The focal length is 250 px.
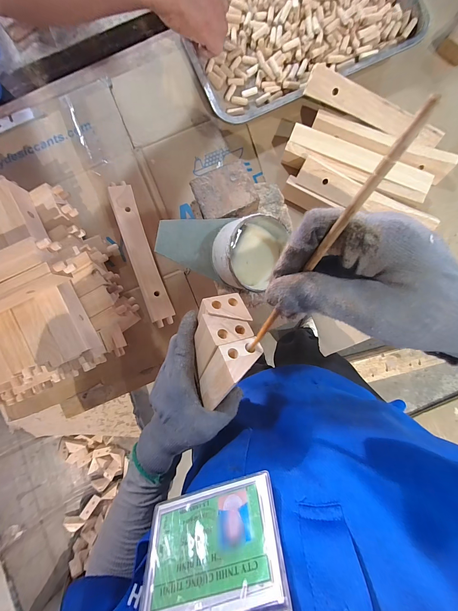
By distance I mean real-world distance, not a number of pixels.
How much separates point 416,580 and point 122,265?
1.676 ft

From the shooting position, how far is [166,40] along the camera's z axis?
488 mm

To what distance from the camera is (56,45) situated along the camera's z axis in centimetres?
47.6

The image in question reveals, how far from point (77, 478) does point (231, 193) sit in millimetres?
1345

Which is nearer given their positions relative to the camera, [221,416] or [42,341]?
[221,416]

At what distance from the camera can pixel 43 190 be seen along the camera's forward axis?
37.2 centimetres

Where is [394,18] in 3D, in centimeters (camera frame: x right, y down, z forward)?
(29.1, -50.3, 44.7)

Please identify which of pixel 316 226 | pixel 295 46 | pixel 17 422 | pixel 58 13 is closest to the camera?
pixel 316 226

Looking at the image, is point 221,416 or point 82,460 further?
point 82,460

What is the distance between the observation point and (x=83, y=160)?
18.90 inches

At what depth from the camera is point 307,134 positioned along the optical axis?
434mm

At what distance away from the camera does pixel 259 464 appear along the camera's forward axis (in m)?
0.213

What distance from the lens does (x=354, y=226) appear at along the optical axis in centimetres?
12.3

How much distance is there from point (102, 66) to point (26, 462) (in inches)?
51.36

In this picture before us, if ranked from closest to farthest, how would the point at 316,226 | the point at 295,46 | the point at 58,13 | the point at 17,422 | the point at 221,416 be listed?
the point at 316,226
the point at 221,416
the point at 58,13
the point at 295,46
the point at 17,422

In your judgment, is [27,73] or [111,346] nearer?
[111,346]

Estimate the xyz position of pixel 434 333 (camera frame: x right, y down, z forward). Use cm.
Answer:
(10.2, 1.4, 12.6)

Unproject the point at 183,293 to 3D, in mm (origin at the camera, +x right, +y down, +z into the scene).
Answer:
(-85, -22, 475)

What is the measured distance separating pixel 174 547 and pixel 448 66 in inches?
32.04

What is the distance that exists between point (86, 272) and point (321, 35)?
1.826ft

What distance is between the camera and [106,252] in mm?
467

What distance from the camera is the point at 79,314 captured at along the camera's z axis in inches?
13.84

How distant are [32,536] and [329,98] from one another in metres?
1.592
